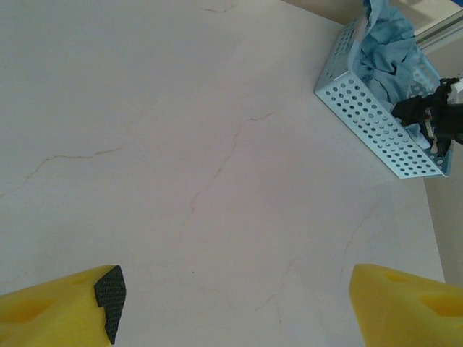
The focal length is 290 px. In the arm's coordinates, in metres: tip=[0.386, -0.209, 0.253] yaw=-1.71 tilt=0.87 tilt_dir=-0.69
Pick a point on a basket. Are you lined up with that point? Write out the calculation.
Basket: at (340, 88)
Going straight down, the gripper lands at: (116, 259)
Error right in the picture ≈ 0.308 m
Error up in the picture ≈ 0.257 m
Picture right, in the arm's axes = (cos(yaw), sin(yaw)) = (cos(-1.71), sin(-1.71)) = (-0.139, -0.990)
Picture up, in the arm's axes = (-sin(yaw), cos(yaw)) = (0.990, -0.139)
Move = error right * picture right + error up * picture up = 0.308 * (-0.139, -0.990) + 0.257 * (0.990, -0.139) = (0.212, -0.341) m
Target = tip + move = (0.386, -0.209) + (0.212, -0.341) = (0.598, -0.550) m
Length of the move = sqrt(0.212^2 + (-0.341)^2) = 0.402 m
Lined up (within 0.02 m)? 0.402 >= 0.02, so no
